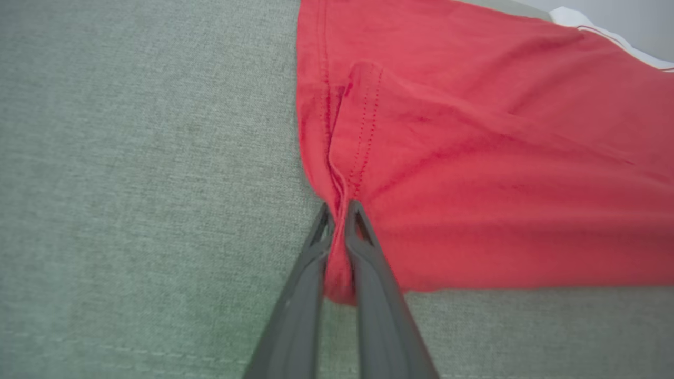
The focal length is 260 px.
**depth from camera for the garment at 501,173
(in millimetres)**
~135 millimetres.

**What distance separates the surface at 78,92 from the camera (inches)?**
~4.6 inches.

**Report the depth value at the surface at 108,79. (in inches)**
~4.8 inches.

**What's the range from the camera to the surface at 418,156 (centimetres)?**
~13.2 centimetres.

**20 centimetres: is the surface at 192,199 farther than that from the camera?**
No.

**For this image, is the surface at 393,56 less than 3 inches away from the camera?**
No.

